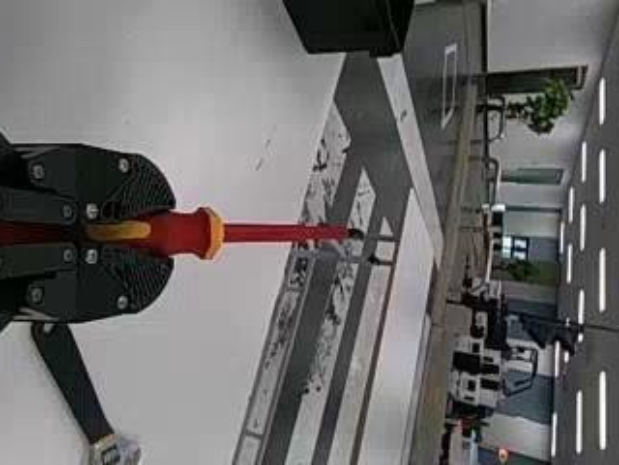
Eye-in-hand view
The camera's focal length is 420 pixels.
How far is pixel <515, 24> from where the picture was taken (metres)? Just the number.
8.40
How far is pixel <200, 154> from where the picture was taken (metres)? Just the number.
0.45
How far is pixel <269, 297> from where the picture was taken (metres)? Just the number.
0.61
How far is pixel <329, 318> from where the picture was taken (metres)? Just the number.
2.79
How far is pixel <138, 22> from where the picture was taken (metres)? Just the number.
0.37
How far is pixel <606, 336> from where the picture was taken (metres)? Just the number.
7.14
What distance is there between pixel <269, 297> and pixel <329, 318> (metres)? Just the number.
2.24
